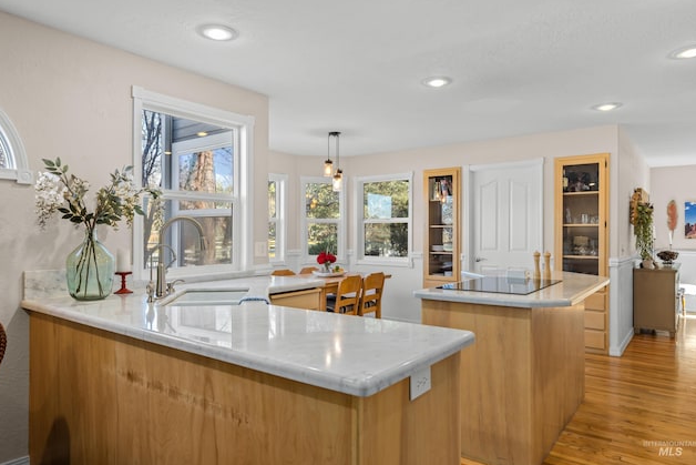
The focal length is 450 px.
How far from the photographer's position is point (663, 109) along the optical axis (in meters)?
4.12

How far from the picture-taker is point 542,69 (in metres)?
3.14

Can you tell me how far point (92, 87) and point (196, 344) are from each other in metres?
1.99

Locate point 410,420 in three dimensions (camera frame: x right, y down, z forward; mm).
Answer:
(168, 503, 1218)

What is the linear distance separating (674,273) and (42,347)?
625 centimetres

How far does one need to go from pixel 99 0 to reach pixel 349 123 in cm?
280

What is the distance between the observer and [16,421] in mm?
2343

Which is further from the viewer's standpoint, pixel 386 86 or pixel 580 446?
pixel 386 86

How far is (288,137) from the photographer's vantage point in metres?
5.30

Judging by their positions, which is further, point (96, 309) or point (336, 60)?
point (336, 60)

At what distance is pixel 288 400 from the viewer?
119 centimetres

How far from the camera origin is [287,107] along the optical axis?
4048 mm

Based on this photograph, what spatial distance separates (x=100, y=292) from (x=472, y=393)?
81.7 inches

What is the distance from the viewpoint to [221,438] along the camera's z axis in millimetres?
1369

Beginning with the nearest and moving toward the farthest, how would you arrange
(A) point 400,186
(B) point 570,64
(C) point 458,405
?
(C) point 458,405, (B) point 570,64, (A) point 400,186

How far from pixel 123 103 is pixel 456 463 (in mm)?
2638

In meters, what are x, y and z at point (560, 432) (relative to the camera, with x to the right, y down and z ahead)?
(1.34, 1.26, 2.87)

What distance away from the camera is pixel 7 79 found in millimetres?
2275

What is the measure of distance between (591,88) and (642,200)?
9.82ft

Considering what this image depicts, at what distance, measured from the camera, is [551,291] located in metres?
2.62

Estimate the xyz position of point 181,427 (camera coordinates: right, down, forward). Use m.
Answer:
(-0.55, 0.65, 1.50)

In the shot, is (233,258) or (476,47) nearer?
(476,47)

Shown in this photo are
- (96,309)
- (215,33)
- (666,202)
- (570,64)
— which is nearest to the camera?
(96,309)
